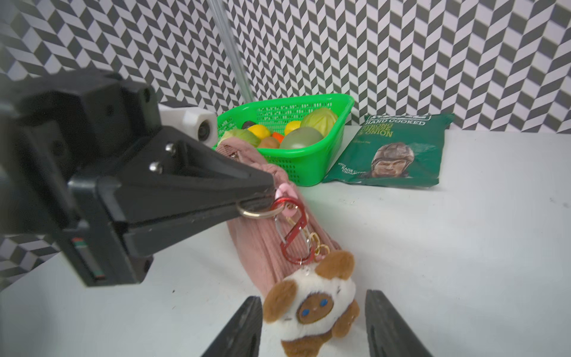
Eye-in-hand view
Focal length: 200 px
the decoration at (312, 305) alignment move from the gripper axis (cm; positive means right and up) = 0.5, -4.0
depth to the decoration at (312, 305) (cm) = 13.5
